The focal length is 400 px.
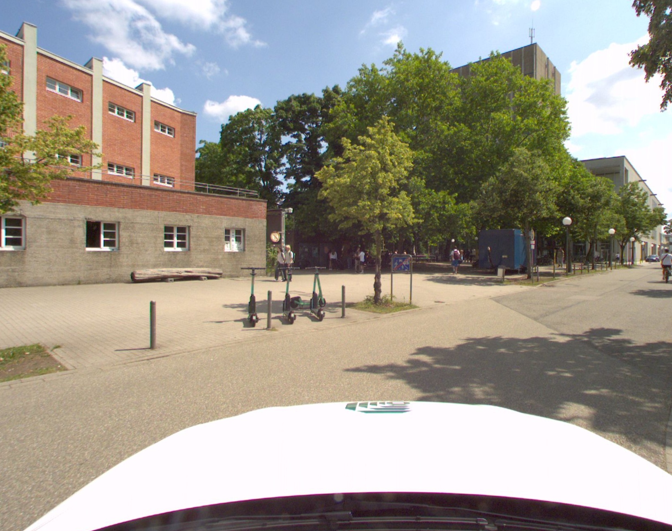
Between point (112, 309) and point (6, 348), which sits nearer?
point (6, 348)

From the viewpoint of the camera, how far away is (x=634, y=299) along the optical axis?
1343cm

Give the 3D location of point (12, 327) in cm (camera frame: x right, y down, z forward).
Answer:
(-645, 121, 870)

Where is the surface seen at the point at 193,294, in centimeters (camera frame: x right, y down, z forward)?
(-485, 96, 1439)

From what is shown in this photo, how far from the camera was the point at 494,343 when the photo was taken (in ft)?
22.5

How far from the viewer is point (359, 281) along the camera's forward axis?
800 inches

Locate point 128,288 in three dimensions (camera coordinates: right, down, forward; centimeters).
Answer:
(-772, 83, 1585)

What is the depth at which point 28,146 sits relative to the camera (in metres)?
5.87

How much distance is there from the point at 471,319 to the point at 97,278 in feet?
48.2

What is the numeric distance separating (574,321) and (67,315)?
1198 cm

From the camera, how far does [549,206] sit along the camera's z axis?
2301cm

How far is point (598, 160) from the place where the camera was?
68.3 meters

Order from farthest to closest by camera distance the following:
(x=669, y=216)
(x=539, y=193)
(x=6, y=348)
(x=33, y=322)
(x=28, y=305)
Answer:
(x=669, y=216) → (x=539, y=193) → (x=28, y=305) → (x=33, y=322) → (x=6, y=348)

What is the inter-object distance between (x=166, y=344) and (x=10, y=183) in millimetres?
3220

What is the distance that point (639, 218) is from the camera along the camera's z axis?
4439 centimetres

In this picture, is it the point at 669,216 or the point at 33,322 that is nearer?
the point at 33,322

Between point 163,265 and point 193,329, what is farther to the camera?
point 163,265

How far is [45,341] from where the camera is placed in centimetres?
749

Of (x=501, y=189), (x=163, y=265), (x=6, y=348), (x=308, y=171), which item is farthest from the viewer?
(x=308, y=171)

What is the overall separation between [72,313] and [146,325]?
2590mm

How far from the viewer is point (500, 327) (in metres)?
8.51

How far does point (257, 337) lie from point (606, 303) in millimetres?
11118

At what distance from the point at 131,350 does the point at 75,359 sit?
74 centimetres
